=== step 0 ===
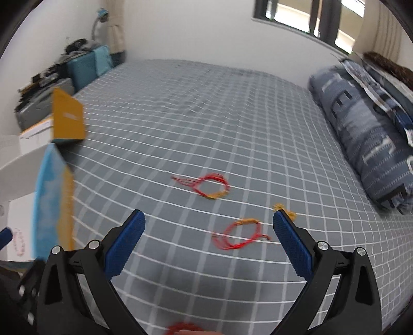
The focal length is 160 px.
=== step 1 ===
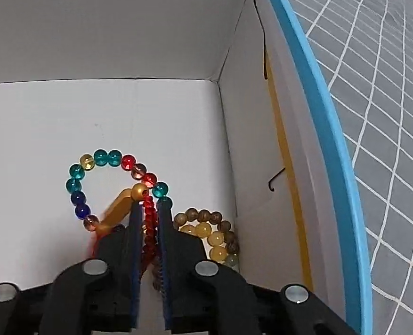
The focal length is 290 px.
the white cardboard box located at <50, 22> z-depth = 5.9 in.
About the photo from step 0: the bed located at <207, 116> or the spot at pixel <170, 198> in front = The spot at pixel <170, 198>.
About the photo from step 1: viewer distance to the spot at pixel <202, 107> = 8.8 in.
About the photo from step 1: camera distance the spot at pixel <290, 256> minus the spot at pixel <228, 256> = -2.4 in.
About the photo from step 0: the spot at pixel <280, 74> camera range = 33.6 in.
